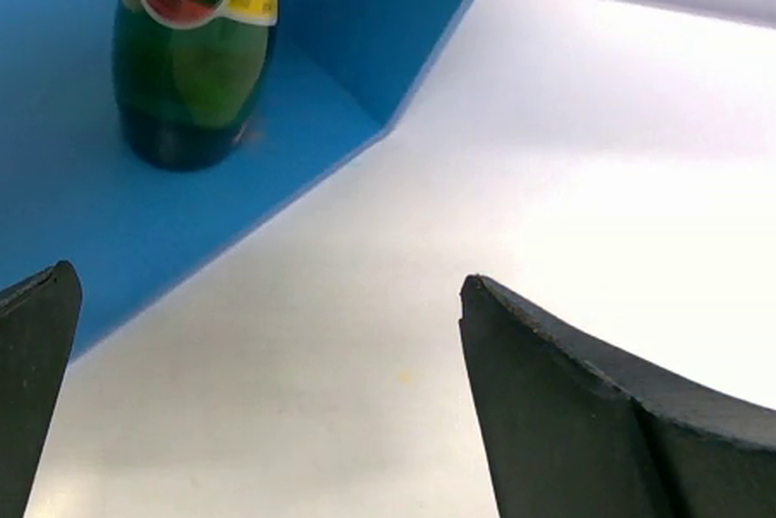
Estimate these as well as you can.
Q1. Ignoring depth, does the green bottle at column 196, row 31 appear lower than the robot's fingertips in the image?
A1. no

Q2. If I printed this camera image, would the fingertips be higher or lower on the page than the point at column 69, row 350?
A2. higher

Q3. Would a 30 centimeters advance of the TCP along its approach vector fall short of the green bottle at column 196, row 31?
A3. no

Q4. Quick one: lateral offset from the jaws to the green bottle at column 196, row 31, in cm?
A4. left: 3.3 centimeters

